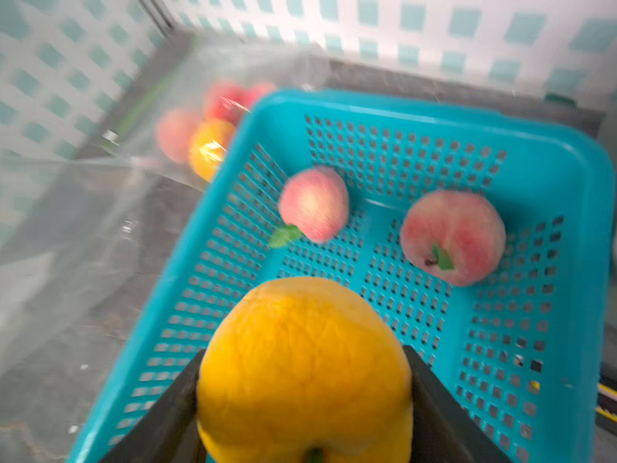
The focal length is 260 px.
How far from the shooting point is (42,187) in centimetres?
50.8

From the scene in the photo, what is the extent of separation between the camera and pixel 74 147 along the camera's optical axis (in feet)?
1.72

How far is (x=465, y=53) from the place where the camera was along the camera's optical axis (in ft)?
1.10

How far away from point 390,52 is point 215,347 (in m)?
0.44

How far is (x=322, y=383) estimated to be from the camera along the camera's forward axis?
0.07 meters

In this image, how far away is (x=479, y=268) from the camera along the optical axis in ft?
0.66

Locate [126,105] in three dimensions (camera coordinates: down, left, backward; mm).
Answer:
(-223, 344, -478)

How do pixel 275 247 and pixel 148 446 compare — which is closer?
pixel 148 446

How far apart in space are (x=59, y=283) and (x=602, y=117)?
70.6 centimetres

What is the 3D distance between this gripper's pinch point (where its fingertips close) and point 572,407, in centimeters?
13.2

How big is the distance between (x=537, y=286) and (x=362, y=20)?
14.75 inches

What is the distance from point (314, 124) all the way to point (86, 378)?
0.39m

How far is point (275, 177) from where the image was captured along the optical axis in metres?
0.28

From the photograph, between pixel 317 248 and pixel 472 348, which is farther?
pixel 317 248

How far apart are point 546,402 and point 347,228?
0.20 metres

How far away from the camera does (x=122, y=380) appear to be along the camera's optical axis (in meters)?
0.19

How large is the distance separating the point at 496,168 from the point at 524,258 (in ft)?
0.22

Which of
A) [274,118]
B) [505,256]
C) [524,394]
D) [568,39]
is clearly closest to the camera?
[524,394]

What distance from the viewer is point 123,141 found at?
1.450 feet

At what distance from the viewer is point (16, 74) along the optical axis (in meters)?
0.42

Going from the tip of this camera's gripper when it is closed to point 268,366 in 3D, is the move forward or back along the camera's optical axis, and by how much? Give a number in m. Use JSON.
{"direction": "back", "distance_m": 0.029}

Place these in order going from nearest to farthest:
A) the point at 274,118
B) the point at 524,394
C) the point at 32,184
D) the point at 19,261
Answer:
the point at 524,394 → the point at 274,118 → the point at 19,261 → the point at 32,184

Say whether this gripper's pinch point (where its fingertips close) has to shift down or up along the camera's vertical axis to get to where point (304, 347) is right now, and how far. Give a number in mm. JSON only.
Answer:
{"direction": "up", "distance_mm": 20}

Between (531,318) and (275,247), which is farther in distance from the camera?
(275,247)

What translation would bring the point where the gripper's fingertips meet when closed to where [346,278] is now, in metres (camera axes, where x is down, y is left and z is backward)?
(-0.002, -0.041, -0.180)

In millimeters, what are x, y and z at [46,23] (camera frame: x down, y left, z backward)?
(-331, 449, -426)

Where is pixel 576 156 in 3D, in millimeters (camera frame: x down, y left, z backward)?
(-44, -169, -164)
